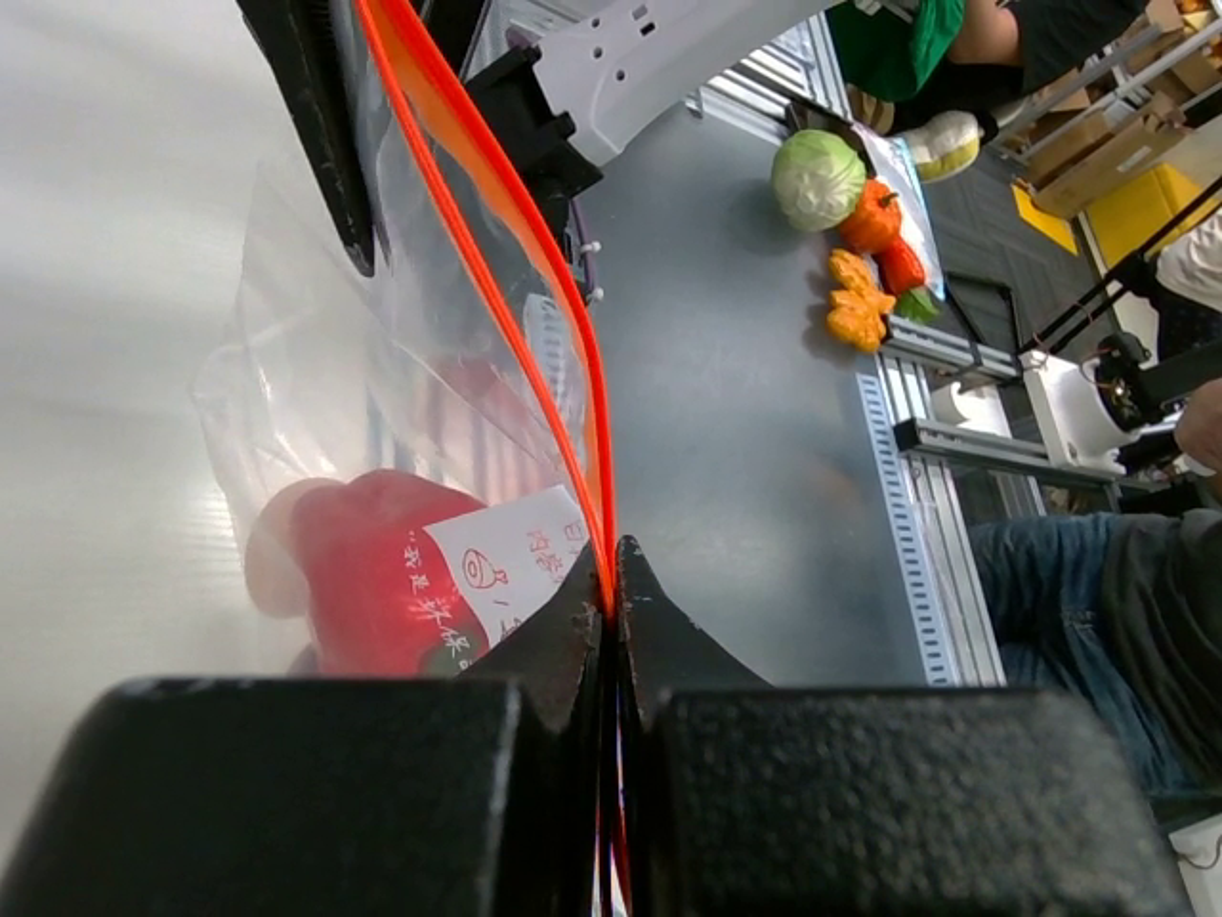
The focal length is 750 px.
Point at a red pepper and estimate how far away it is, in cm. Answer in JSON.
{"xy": [902, 268], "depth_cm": 83.3}
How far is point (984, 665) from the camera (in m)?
0.710
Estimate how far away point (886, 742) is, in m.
0.033
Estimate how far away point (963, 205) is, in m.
3.182
